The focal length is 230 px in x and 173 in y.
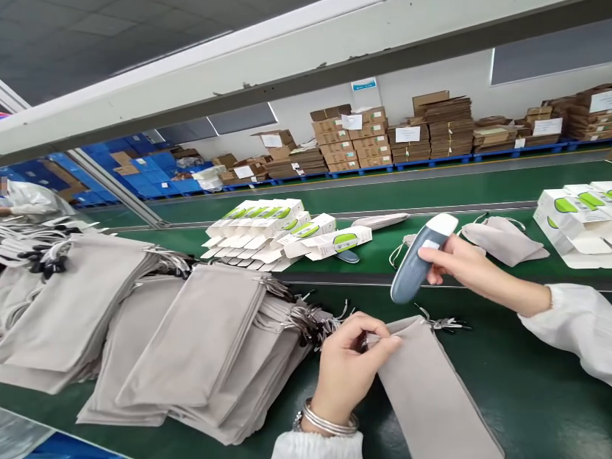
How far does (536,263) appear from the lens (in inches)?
14.87

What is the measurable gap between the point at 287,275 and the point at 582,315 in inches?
21.35

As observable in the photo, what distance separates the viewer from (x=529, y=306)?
208 mm

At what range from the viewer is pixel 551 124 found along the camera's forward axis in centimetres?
205.7

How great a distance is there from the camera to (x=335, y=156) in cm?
339.9

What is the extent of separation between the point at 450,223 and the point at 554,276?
1.040 feet

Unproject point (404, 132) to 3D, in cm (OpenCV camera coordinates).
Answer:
(126.2, -166.6, 282.0)

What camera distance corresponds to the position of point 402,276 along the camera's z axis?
26.8 cm

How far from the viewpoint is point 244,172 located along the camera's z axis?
14.557ft

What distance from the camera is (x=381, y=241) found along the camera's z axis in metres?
0.626

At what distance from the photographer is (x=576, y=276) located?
32.3 centimetres

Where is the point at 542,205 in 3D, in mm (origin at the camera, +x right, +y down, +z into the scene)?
(563, -80, 443)

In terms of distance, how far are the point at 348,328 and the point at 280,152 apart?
405.0 cm

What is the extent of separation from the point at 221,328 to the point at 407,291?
234 millimetres

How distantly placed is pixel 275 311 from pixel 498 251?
434mm

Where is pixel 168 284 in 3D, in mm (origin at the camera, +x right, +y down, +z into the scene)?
(-174, 96, 358)

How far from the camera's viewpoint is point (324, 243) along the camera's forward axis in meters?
0.553

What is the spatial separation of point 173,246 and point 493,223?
1473mm
